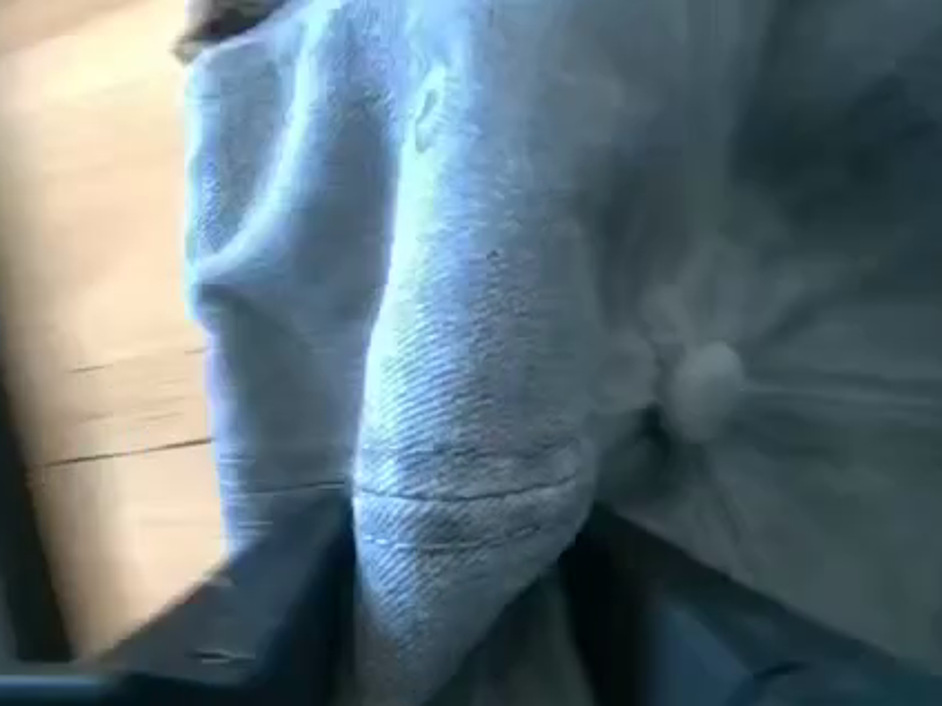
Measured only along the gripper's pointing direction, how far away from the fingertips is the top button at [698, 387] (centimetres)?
1.4 cm along the approach axis.
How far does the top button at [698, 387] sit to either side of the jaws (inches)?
It comes to 1.5 in right.
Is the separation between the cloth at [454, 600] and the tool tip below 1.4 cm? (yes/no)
No
